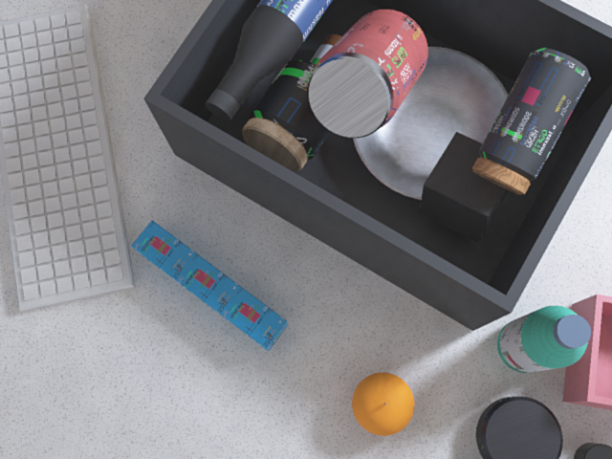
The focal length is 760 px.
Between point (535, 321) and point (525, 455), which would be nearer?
point (535, 321)

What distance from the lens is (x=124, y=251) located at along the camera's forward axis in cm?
86.0

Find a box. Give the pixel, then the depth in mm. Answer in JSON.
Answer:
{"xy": [210, 285], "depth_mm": 818}

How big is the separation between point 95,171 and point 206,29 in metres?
0.235

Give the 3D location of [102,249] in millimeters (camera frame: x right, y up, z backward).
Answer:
(-230, -22, -861)

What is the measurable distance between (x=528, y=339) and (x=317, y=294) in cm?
24.2

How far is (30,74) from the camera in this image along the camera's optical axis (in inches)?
35.73

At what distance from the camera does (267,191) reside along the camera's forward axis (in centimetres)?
79.8

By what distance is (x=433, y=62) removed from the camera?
895mm

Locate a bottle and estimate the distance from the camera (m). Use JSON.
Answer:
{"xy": [543, 339], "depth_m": 0.711}

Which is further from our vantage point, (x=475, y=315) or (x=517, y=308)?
(x=517, y=308)

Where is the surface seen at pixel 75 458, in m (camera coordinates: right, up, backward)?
(-0.250, -0.248, -0.823)

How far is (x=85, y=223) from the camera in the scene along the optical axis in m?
0.868

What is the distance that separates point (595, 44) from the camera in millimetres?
766

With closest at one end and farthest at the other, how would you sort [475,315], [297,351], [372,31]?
1. [372,31]
2. [475,315]
3. [297,351]

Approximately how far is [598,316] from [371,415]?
9.90 inches

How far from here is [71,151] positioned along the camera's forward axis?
0.888 meters

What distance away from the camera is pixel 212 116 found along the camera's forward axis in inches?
35.74

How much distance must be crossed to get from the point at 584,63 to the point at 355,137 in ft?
0.920
